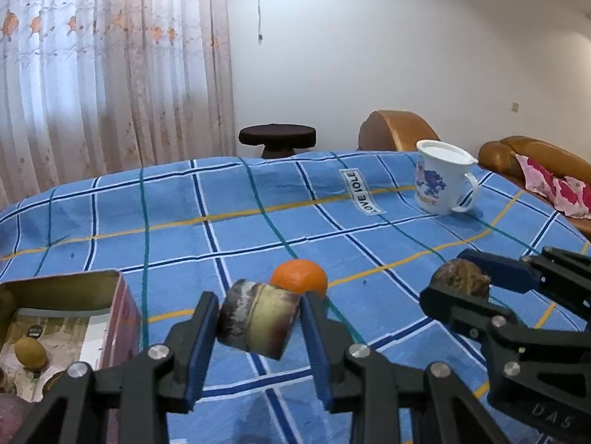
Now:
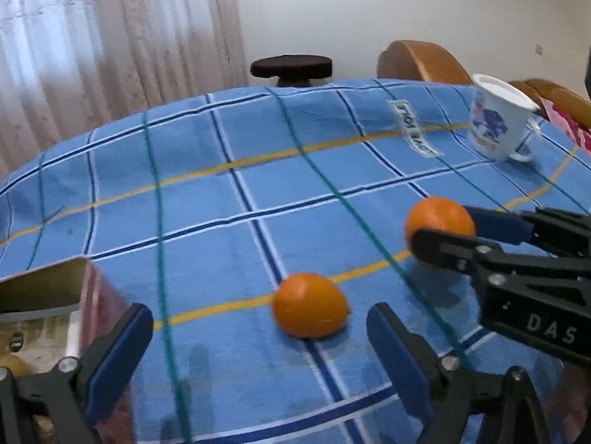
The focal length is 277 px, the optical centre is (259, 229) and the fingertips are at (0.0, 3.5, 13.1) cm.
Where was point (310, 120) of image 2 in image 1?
[271, 186]
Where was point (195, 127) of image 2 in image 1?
[179, 186]
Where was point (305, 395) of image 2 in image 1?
[238, 369]
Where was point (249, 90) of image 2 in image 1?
[225, 159]
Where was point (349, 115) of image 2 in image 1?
[304, 182]
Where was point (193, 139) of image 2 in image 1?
[177, 195]
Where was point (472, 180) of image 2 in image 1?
[407, 231]
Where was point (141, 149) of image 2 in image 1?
[136, 198]
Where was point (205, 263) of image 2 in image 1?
[176, 284]
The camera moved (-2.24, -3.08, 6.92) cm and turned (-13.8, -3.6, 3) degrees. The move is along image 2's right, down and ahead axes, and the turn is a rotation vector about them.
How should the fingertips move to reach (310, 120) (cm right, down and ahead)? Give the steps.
Match in image 1: (271, 186)
Lens distortion: too large to triangulate
Depth ≈ 28.8 cm
Right of the camera ≈ 5.7 cm
Down from the camera ≈ -12.1 cm
From the fingertips = (right, down, depth) - fingertips = (5.7, -12.1, 28.8) - (0.0, 3.5, 13.1) = (5.7, -15.6, 15.7) cm
If I closed now, would that point be between the fingertips? no
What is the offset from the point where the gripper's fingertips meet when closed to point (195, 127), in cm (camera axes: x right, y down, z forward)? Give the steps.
Match in image 1: (179, 186)
Lens distortion: small
Corrected for the turn = (179, 186) rotated by (13.8, 3.6, -3) degrees = (189, 119)
Shift in y = 119 - 127 = -8 px, too small to triangulate
Depth ≈ 28.2 cm
Right of the camera ≈ -7.0 cm
Down from the camera ≈ -11.1 cm
From the fingertips = (right, down, depth) - fingertips = (-7.0, -11.1, 28.2) - (0.0, 3.5, 13.1) = (-7.0, -14.6, 15.1) cm
If I closed now, would that point be between the fingertips? no
